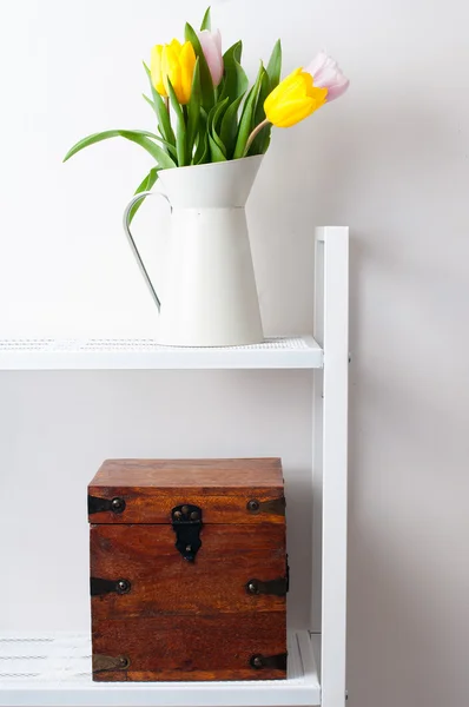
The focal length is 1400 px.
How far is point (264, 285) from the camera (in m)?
1.897
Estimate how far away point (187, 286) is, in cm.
170.7
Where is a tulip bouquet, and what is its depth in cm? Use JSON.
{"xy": [219, 101], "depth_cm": 170.3}
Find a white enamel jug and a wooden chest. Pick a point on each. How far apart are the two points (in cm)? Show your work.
White enamel jug: at (206, 257), depth ≈ 170.1 cm
Wooden chest: at (187, 569), depth ≈ 169.7 cm
Difference in the image plane ≈ 37.9 cm
Depth difference = 170.1 - 169.7 = 0.4 cm
Straight-line distance = √(difference in the image plane² + depth difference²) = √(37.9² + 0.4²) = 37.9 cm
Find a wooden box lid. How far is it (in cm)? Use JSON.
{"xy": [187, 487], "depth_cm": 169.1}
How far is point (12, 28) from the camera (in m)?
1.867
